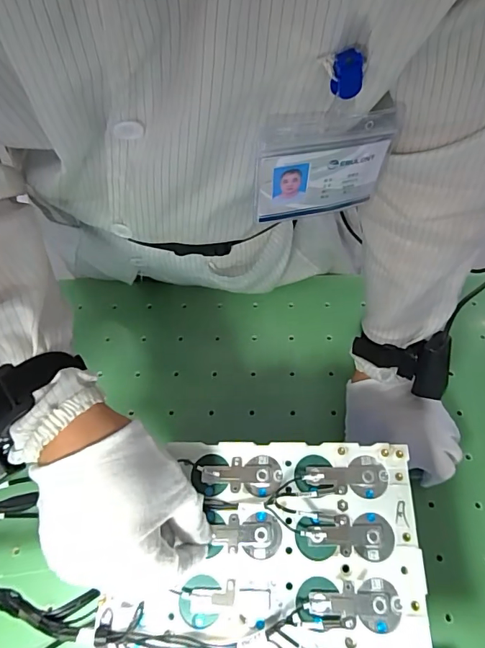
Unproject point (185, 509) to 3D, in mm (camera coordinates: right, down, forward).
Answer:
(-39, 129, 307)

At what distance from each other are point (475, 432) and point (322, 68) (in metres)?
0.446

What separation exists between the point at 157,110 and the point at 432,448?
39.5 cm

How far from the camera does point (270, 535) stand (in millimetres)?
336

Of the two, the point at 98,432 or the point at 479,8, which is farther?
the point at 98,432

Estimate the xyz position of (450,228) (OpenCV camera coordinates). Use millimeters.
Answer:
(166, -77, 328)

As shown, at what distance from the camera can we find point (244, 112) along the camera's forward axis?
0.850 feet

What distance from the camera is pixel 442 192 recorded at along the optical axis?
309mm

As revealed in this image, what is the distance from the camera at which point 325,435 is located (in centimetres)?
51.3

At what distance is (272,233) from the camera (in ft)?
1.482

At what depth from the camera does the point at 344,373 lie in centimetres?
54.4

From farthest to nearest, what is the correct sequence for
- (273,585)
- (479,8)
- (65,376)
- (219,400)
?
(219,400), (273,585), (65,376), (479,8)

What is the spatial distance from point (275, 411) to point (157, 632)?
26.1cm

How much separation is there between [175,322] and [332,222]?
25.2 centimetres

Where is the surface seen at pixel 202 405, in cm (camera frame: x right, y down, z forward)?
(-4.9, 10.0, 54.5)

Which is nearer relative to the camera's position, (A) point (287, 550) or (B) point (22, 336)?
(B) point (22, 336)

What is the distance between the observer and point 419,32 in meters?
0.205

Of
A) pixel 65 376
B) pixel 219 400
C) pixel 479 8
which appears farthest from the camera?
pixel 219 400

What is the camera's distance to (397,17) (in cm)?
20.1

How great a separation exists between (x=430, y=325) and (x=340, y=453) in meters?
0.168

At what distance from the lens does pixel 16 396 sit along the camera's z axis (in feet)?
0.928

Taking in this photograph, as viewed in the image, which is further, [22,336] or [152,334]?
[152,334]

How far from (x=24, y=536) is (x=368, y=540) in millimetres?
377
